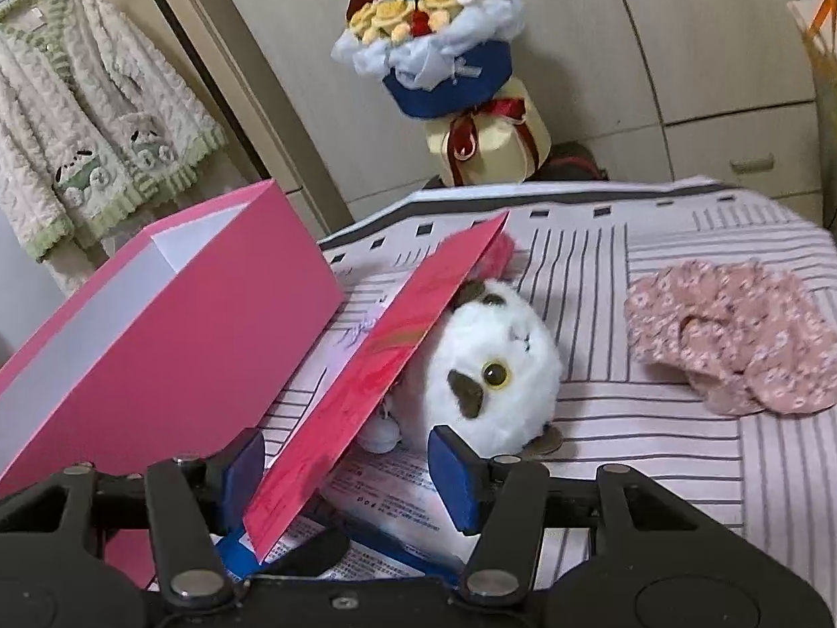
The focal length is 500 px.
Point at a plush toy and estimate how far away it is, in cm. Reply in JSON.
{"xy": [485, 371], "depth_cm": 18.1}
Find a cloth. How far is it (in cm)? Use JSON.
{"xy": [753, 344], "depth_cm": 15.2}
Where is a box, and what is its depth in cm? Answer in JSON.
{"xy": [188, 332], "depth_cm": 28.4}
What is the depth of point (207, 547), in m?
0.065
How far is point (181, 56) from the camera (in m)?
1.085
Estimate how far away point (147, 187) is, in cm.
105.3
